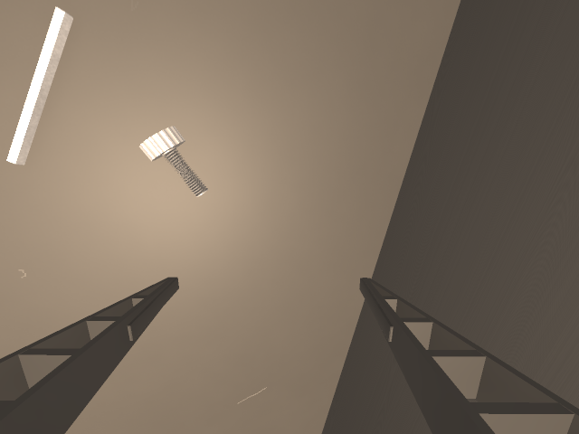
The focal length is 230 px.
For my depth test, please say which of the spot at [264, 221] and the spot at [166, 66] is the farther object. the spot at [264, 221]
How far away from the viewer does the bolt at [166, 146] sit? ~0.103 m
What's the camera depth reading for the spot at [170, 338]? ~0.155 m
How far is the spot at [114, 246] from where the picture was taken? ~0.128 m
